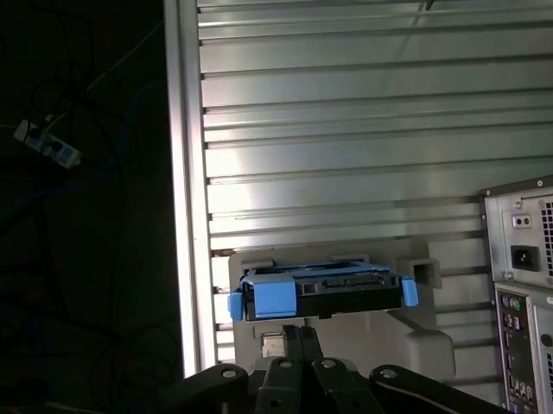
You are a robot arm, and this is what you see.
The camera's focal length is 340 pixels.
Question: how far away is the ribbed tabletop near (346, 129) from the camera in this shot
Use centimetres. Number only.
Answer: 38.1

Question: how far away is the grey holder near (415, 336) from the camera in this shot
Use centimetres. Number only.
Answer: 23.0

Question: how far away is the point at (202, 141) from the camera in this shot
Use centimetres. Number only.
Answer: 37.7

Question: how far away is the point at (186, 86) from the camera in this shot
Use centimetres. Number only.
Answer: 38.4

Question: how far away is the point at (359, 133) from the camera in this shot
Use centimetres. Number only.
Answer: 38.1

Question: how far away is the point at (521, 129) from the camera in this shot
Use centimetres. Number only.
Answer: 38.6

